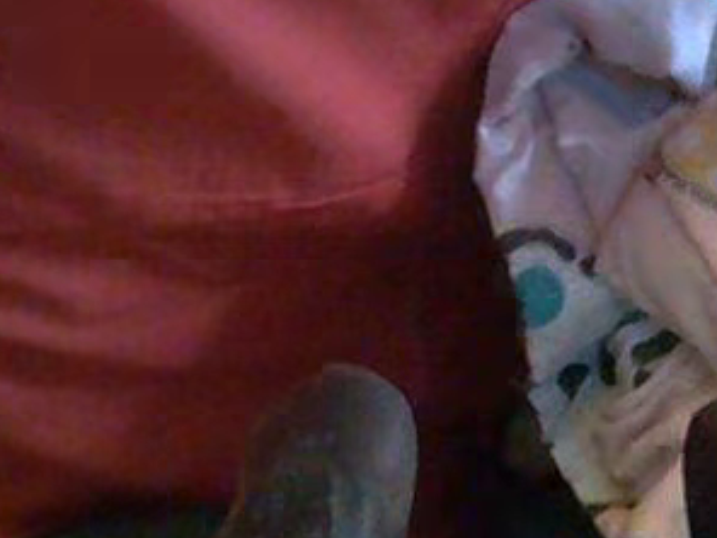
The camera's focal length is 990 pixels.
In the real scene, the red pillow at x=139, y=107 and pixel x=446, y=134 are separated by 152 millimetres, point to point.
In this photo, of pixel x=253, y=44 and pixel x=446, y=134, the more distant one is pixel x=446, y=134.
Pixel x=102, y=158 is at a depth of 336 millimetres.
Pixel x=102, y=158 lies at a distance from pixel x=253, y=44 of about 63 millimetres.
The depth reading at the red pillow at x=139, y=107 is 322 millimetres.
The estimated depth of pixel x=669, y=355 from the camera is 391 millimetres.
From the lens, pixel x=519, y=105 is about 423 millimetres away.
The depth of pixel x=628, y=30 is 413 millimetres.
